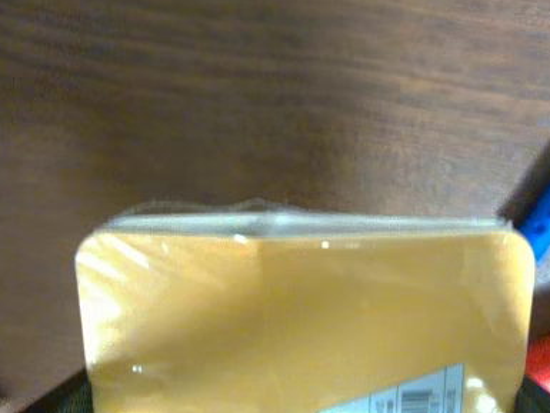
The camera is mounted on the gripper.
Of the spot at pixel x=482, y=366 and the spot at pixel x=19, y=349, nearest the camera position is the spot at pixel x=482, y=366.
Looking at the spot at pixel x=465, y=317 and the spot at pixel x=119, y=5, what sits nearer the lens is the spot at pixel x=465, y=317.
The depth of the spot at pixel x=67, y=312 is 7.0 in.
Behind the spot at pixel x=312, y=339, at a greater camera distance, sits the spot at pixel x=223, y=155, by 3.0 in.
